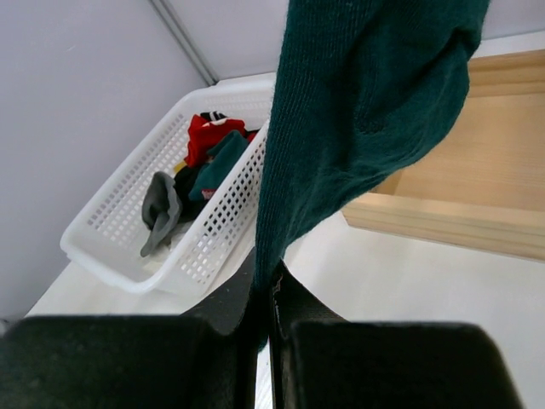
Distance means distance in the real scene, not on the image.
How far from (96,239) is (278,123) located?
521mm

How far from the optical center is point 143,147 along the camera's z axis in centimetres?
56.2

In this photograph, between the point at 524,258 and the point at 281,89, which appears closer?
the point at 281,89

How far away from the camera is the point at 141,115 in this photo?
0.79m

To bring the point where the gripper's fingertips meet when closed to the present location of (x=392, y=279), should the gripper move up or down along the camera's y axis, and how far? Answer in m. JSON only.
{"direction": "down", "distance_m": 0.051}

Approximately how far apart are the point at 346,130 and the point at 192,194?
15.08 inches

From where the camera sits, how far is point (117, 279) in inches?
14.07

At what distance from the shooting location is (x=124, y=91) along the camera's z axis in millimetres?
755

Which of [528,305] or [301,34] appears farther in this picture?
[528,305]

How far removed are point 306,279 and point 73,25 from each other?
2.257ft

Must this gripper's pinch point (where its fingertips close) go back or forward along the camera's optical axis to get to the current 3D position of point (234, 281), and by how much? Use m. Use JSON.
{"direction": "back", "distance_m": 0.046}

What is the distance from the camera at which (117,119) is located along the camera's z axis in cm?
75.3

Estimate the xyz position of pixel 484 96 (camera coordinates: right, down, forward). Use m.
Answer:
(0.268, -0.140, 0.416)

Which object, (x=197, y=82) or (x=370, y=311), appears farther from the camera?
(x=197, y=82)

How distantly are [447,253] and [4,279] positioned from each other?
75.8 cm

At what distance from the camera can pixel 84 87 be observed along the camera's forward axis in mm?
693

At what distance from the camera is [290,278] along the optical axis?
4.23 inches

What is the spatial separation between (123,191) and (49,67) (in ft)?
1.07

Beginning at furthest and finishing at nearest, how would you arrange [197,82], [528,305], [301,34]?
1. [197,82]
2. [528,305]
3. [301,34]

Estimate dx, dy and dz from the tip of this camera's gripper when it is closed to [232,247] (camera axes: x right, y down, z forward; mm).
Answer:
(-49, 34, 301)

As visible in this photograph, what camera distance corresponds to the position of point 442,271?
31.4 cm

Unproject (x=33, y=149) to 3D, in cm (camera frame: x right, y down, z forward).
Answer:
(-46.4, -11.2, 64.1)

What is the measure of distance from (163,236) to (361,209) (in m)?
0.29

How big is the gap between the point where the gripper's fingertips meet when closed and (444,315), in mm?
221

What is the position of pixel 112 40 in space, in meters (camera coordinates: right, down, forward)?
(-0.349, -0.365, 0.722)

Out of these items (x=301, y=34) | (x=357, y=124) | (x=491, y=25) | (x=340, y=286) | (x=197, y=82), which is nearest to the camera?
(x=301, y=34)

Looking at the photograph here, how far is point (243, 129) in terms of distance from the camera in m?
0.53
